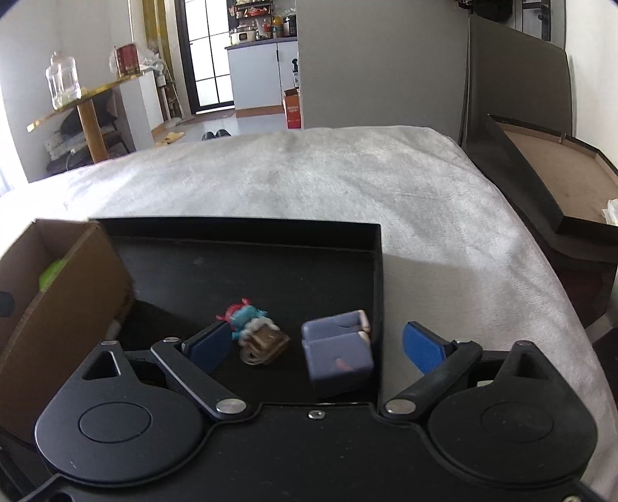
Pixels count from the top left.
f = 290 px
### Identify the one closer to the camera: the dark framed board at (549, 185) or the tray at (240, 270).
The tray.

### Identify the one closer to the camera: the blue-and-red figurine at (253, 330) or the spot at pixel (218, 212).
The blue-and-red figurine at (253, 330).

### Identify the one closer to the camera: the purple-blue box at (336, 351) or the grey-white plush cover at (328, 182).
The purple-blue box.

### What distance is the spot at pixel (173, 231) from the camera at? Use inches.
12.4 inches.

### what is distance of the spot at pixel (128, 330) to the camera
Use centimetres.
22.5 centimetres.

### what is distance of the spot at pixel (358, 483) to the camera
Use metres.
0.036 metres.

